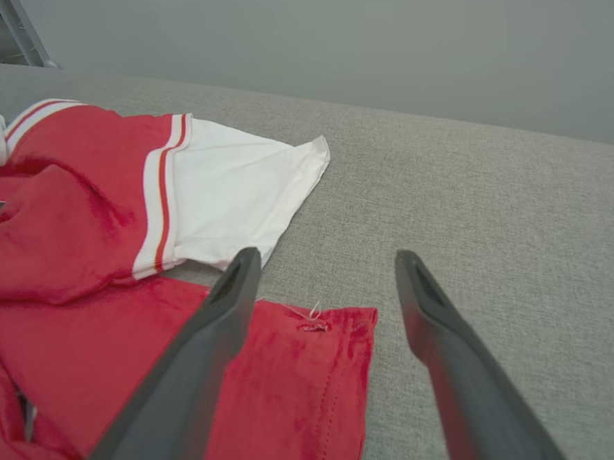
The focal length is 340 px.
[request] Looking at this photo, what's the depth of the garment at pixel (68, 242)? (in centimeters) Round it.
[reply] 17 cm.
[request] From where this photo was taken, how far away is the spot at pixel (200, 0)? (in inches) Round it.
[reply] 20 in.
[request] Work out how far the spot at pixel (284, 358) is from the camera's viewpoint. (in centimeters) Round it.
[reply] 15 cm.
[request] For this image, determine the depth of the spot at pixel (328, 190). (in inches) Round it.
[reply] 9 in.
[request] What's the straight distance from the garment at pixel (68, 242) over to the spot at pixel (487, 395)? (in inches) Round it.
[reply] 7 in.
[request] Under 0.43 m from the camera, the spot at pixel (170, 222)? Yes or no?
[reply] Yes.
